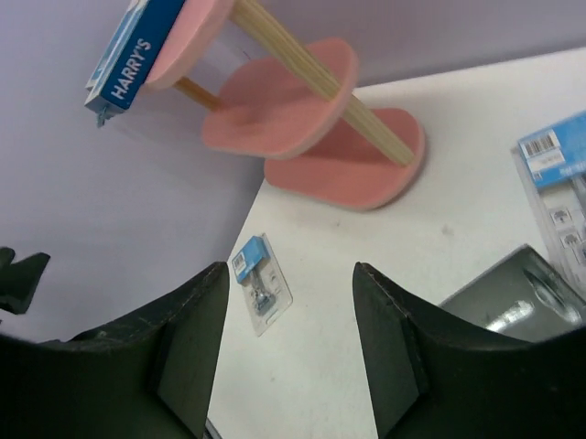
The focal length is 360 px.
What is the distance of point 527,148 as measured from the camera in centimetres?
40.7

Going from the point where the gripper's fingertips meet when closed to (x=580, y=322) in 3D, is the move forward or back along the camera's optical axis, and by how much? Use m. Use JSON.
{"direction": "forward", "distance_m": 0.139}

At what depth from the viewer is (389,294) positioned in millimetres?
102

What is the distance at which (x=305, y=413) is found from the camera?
0.510m

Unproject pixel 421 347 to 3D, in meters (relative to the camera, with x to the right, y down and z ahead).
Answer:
(0.025, 0.025, 0.068)

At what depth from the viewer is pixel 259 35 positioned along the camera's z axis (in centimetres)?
35.8

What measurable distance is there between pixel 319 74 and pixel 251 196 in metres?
0.511

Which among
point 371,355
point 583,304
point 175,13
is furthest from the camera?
point 175,13

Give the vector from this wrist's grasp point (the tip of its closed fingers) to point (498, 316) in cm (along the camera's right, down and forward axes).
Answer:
(19.6, 7.3, 18.4)

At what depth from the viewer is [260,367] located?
0.613 m

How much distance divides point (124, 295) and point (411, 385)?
0.777 meters

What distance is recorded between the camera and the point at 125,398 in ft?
0.203

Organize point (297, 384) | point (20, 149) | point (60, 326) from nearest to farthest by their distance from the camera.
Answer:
point (297, 384)
point (20, 149)
point (60, 326)

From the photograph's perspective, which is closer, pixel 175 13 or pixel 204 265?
pixel 175 13

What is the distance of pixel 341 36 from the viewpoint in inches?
24.12

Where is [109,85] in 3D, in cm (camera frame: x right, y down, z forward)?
(-20.5, -15.0, 40.3)

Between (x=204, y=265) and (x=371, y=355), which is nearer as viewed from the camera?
(x=371, y=355)

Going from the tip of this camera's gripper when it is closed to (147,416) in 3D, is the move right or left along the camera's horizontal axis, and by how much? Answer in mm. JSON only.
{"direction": "left", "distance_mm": 26}

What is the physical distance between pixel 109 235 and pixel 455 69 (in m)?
0.691

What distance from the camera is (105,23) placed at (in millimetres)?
642

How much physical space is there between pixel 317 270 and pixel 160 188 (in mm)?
378

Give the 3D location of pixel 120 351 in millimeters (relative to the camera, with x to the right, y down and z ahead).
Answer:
(-28, 22, 59)

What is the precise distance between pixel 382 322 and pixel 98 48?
740 mm

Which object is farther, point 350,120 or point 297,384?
point 297,384

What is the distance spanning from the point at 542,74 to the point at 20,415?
1.882 feet

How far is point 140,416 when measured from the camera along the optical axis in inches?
2.72

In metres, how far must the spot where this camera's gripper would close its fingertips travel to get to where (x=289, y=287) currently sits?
0.500
